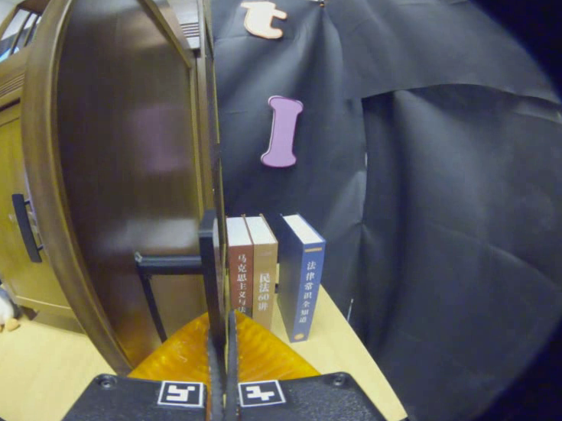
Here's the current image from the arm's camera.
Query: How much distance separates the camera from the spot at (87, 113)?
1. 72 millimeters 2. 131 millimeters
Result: 1. 72 millimeters
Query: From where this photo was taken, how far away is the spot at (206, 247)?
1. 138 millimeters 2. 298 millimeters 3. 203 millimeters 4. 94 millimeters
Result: 4. 94 millimeters
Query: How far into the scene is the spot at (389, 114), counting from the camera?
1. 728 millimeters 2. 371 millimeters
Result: 1. 728 millimeters
